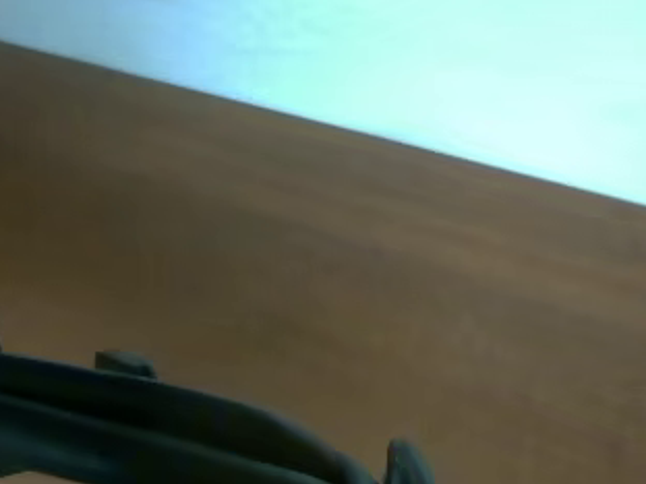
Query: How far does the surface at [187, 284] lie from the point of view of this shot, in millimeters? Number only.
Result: 628
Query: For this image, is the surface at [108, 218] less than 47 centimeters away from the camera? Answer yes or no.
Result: no
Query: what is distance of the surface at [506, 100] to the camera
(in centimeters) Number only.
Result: 63.2
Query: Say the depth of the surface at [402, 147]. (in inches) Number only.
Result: 28.6
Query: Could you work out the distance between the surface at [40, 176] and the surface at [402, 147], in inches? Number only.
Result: 15.7
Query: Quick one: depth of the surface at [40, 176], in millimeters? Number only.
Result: 753
